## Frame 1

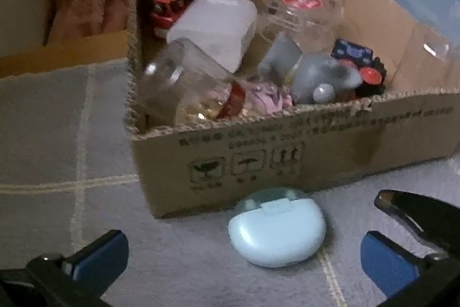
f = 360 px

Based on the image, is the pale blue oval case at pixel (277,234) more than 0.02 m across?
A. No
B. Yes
B.
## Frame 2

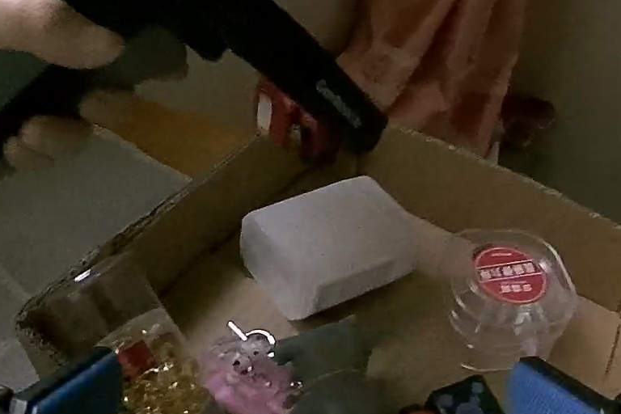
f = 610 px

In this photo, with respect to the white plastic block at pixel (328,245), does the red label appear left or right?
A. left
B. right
B.
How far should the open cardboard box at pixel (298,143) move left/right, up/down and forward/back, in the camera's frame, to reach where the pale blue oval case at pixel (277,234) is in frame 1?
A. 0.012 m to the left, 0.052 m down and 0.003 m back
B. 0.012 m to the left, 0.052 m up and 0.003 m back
A.
